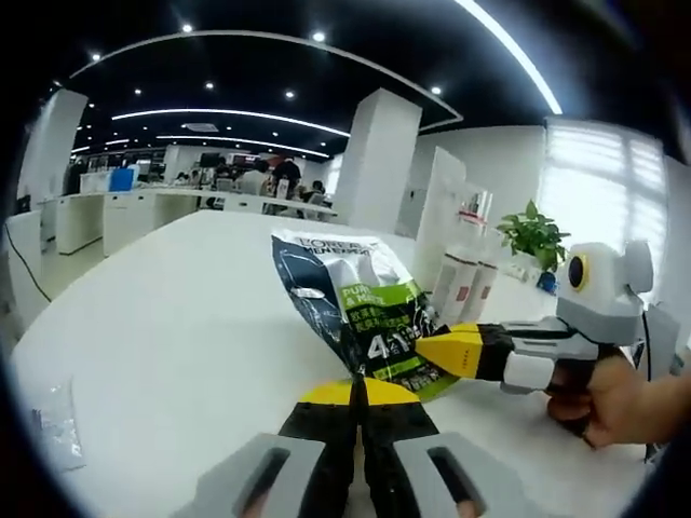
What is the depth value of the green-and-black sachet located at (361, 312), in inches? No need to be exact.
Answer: 5 in
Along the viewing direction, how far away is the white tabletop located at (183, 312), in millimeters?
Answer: 144 mm
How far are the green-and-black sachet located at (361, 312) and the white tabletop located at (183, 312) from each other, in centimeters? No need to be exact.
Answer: 14 cm
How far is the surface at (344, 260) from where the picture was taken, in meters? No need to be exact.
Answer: 0.14 m
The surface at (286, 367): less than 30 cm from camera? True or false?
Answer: true
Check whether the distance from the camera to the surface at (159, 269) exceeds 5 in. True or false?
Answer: true
